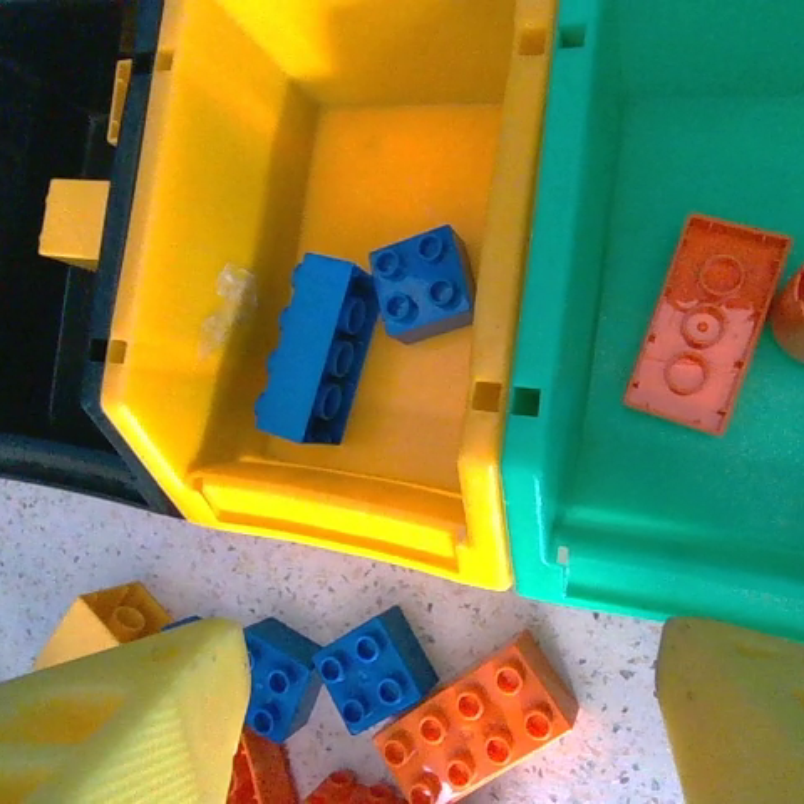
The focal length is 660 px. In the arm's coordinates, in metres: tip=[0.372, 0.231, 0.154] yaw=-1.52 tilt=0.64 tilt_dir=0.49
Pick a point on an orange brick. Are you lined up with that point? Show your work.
Orange brick: at (511, 704)
Where the gripper would land if lowered vertically: (553, 568)
Error right in the picture ≈ -0.019 m
Error up in the picture ≈ -0.048 m
Picture right, in the arm's axes = (cos(yaw), sin(yaw)) = (cos(-1.52), sin(-1.52)) = (0.051, -0.999)
Picture up, in the arm's axes = (-sin(yaw), cos(yaw)) = (0.999, 0.051)
Move = error right × picture right + error up × picture up = -0.019 × (0.051, -0.999) + (-0.048) × (0.999, 0.051) = (-0.049, 0.017) m
Target = tip + move = (0.372, 0.231) + (-0.049, 0.017) = (0.323, 0.248) m
Length of the move = √((-0.049)² + 0.017²) = 0.052 m
Lined up (within 0.02 m)? 0.052 ≥ 0.02, so no
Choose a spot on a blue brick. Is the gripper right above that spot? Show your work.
Blue brick: at (329, 319)
Where the gripper would land if lowered vertically: (553, 568)
Error right in the picture ≈ -0.074 m
Error up in the picture ≈ 0.080 m
Picture right, in the arm's axes = (cos(yaw), sin(yaw)) = (cos(-1.52), sin(-1.52)) = (0.051, -0.999)
Picture up, in the arm's axes = (-sin(yaw), cos(yaw)) = (0.999, 0.051)
Move = error right × picture right + error up × picture up = -0.074 × (0.051, -0.999) + 0.080 × (0.999, 0.051) = (0.076, 0.078) m
Target = tip + move = (0.372, 0.231) + (0.076, 0.078) = (0.448, 0.309) m
Length of the move = √(0.076² + 0.078²) = 0.109 m
Lined up (within 0.02 m)? 0.109 ≥ 0.02, so no
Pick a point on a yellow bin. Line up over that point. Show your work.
Yellow bin: at (329, 126)
Where the gripper would land if lowered vertically: (553, 568)
Error right in the picture ≈ -0.089 m
Error up in the picture ≈ 0.167 m
Picture right, in the arm's axes = (cos(yaw), sin(yaw)) = (cos(-1.52), sin(-1.52)) = (0.051, -0.999)
Picture up, in the arm's axes = (-sin(yaw), cos(yaw)) = (0.999, 0.051)
Move = error right × picture right + error up × picture up = -0.089 × (0.051, -0.999) + 0.167 × (0.999, 0.051) = (0.162, 0.097) m
Target = tip + move = (0.372, 0.231) + (0.162, 0.097) = (0.534, 0.328) m
Length of the move = √(0.162² + 0.097²) = 0.189 m
Already lined up (within 0.02 m)? 0.189 ≥ 0.02, so no
